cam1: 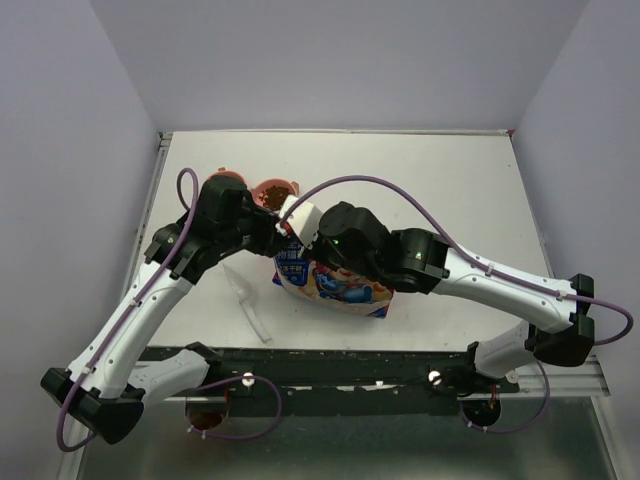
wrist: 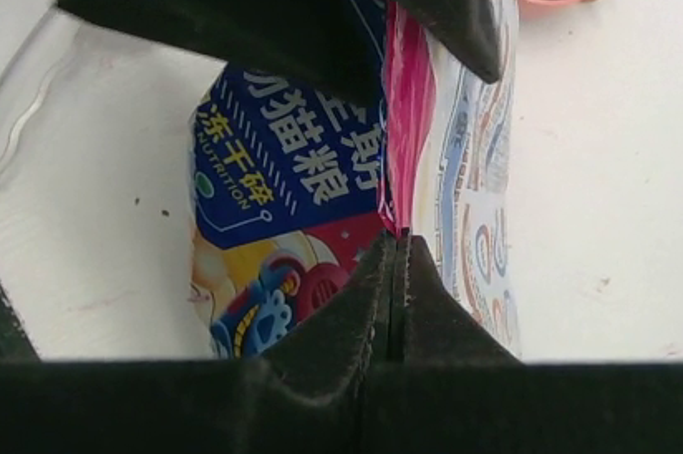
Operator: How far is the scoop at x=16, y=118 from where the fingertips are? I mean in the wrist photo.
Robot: I estimate 31.2 centimeters.
